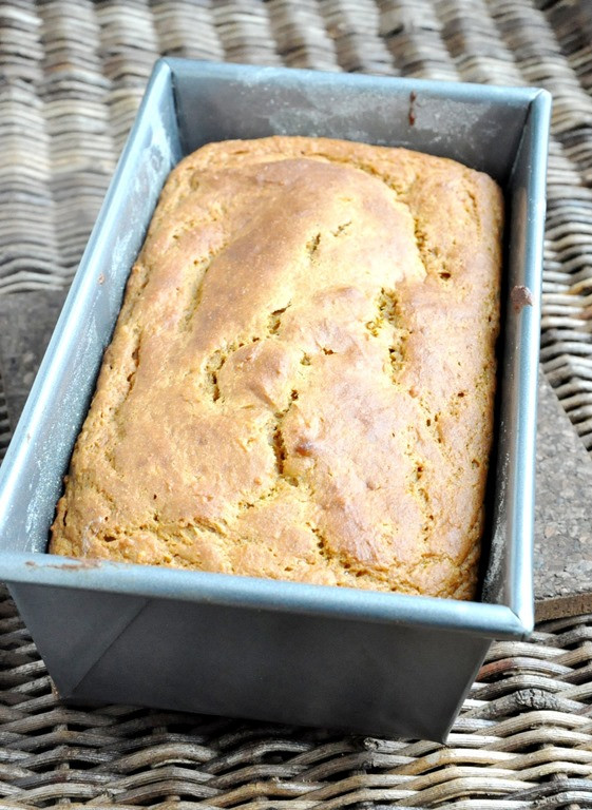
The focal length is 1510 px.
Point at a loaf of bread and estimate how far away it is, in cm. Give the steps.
Position in the image: (300, 374)
Endpoints: (198, 567), (414, 153)
Span in the image = √((414 - 198)² + (567 - 153)²) = 467 px
Physical span ≈ 14.5 cm
Depth = focal length · physical span / span in the image = 1510 · 14.5 / 467 = 46.9 cm
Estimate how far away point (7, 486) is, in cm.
42.2
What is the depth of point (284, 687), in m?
0.436
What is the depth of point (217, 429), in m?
0.451
